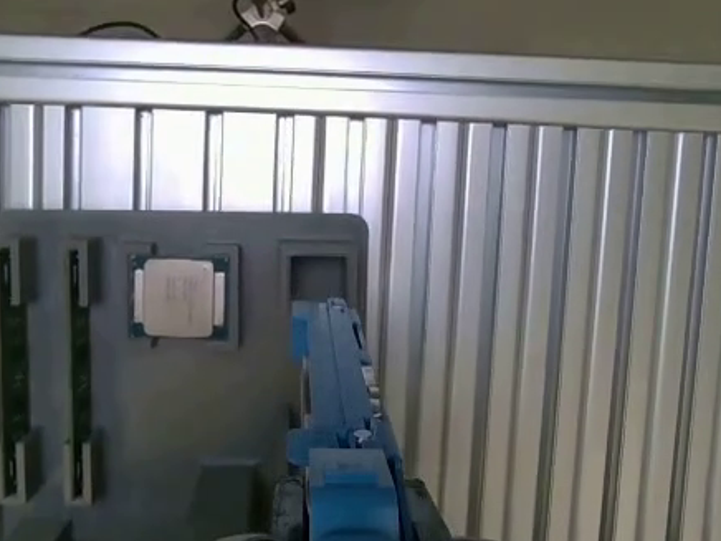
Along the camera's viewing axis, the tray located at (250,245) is 0.353 m out.
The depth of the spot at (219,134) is 0.357 m.
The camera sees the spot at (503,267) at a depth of 0.379 m.
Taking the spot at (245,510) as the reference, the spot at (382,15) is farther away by 0.874 m.
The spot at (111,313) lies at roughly 0.349 m from the camera.
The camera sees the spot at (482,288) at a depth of 0.379 m.
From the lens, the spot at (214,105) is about 0.352 m away.
